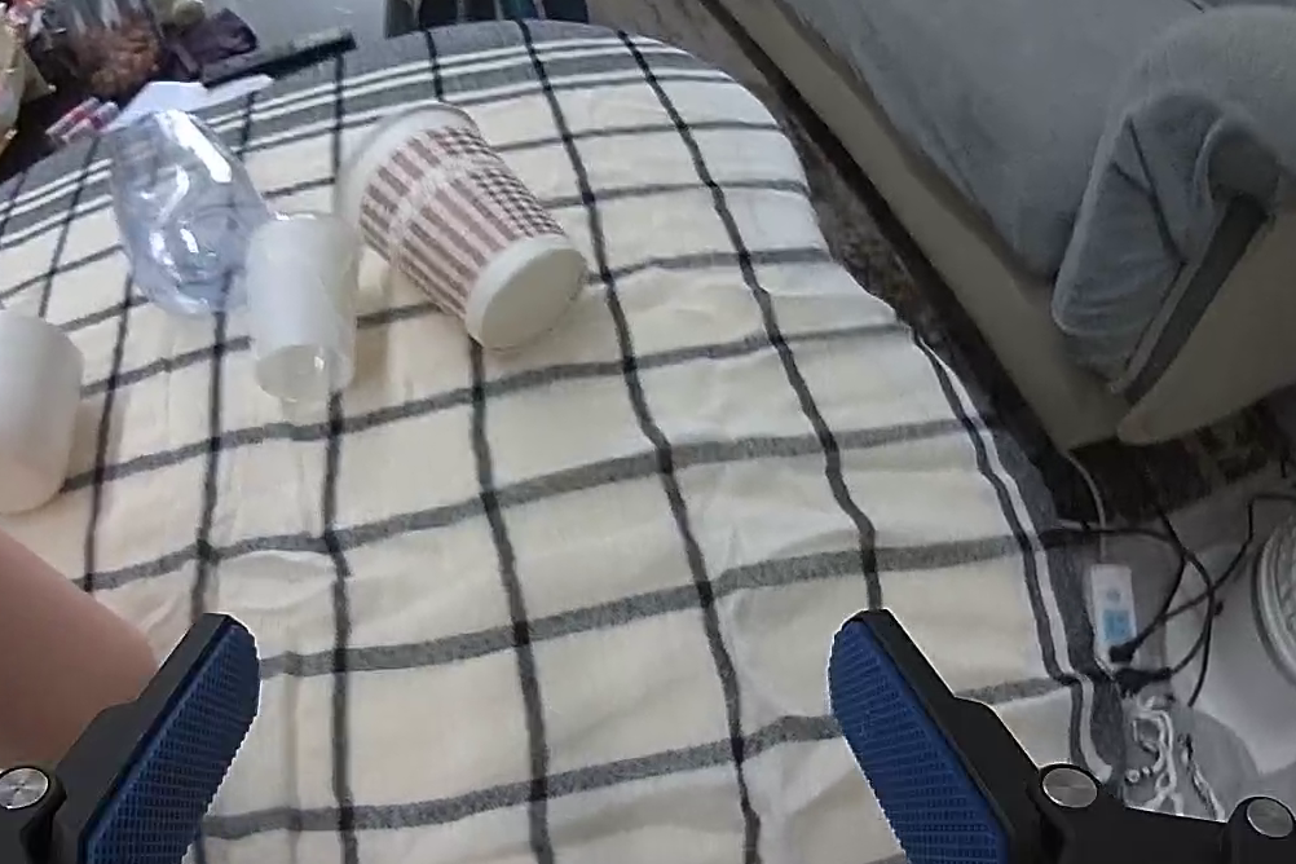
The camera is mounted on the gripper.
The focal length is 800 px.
**Question:** Given a maximum jaw aperture of 4 cm, is the patterned paper cup at (427, 190) narrow enough to be grasped between the jaws?
**Answer:** No

**Question:** Imagine someone sliding the patterned paper cup at (427, 190) over to the white cup at (3, 418). Right or left, in the image?
**Answer:** Left

**Question:** To get to the white cup at (3, 418), what vertical direction in the photo does the patterned paper cup at (427, 190) need to move in?
**Answer:** Down

